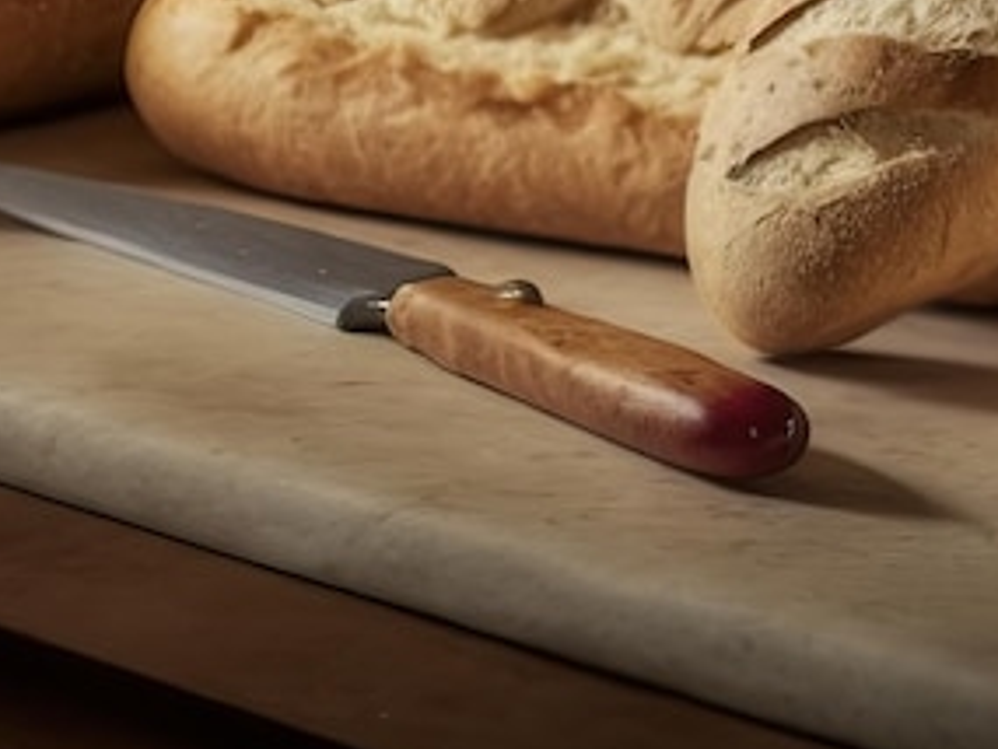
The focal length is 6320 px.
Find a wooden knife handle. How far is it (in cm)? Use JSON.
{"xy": [600, 376], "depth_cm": 146.5}
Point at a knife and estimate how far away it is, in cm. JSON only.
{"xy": [428, 316], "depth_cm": 152.7}
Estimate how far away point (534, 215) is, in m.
1.631
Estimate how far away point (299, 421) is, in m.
1.482
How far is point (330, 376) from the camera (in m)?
1.523
